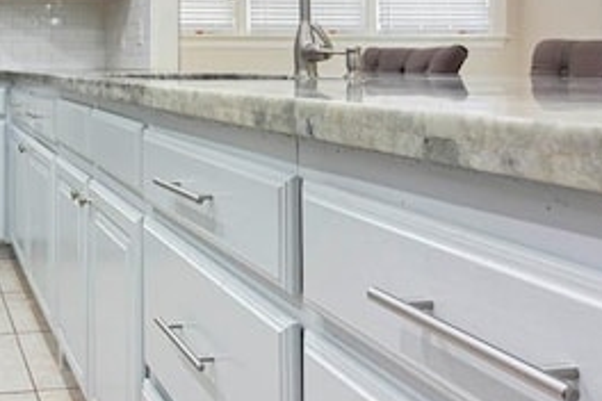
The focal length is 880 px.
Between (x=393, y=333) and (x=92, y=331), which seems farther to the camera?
(x=92, y=331)

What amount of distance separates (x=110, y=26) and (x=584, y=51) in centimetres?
261

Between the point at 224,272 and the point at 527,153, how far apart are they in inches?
24.0

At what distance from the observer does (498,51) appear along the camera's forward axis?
294 inches

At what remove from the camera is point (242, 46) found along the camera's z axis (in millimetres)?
6713

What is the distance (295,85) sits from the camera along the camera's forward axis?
52.3 inches

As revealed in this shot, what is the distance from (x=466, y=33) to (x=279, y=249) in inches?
265

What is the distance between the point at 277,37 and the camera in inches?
267

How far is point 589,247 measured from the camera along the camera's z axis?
21.6 inches

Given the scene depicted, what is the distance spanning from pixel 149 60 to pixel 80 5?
42.8 inches

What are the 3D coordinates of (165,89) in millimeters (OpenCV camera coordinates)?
(-204, -166, 1298)

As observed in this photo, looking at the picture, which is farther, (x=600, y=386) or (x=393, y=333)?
(x=393, y=333)

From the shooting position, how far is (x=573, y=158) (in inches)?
21.2

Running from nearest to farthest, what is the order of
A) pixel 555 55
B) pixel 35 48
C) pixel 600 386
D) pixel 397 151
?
pixel 600 386
pixel 397 151
pixel 555 55
pixel 35 48

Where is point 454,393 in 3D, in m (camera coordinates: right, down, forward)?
(0.11, 0.14, 0.66)

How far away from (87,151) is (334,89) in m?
1.05

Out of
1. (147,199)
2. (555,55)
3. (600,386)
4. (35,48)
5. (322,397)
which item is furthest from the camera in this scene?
(35,48)

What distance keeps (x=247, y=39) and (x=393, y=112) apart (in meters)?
6.12

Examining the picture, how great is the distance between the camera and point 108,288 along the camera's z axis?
1800mm

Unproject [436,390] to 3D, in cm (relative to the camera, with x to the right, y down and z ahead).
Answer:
(10, 14, 70)

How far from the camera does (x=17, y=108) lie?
3667 millimetres

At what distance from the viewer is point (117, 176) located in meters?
1.73

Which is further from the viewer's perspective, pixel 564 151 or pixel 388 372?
pixel 388 372
